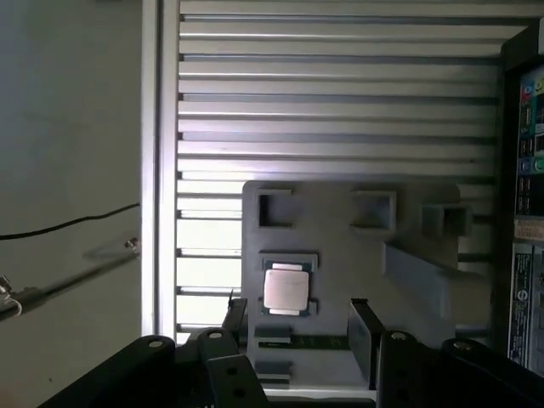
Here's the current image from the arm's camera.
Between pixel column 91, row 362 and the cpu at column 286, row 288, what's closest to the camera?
the cpu at column 286, row 288
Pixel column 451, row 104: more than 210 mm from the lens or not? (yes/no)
yes
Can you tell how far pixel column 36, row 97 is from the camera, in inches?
around 46.0 in
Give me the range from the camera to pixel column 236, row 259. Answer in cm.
around 34.6 cm
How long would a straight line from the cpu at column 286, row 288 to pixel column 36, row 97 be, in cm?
around 128.4 cm
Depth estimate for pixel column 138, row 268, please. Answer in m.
around 1.180 m
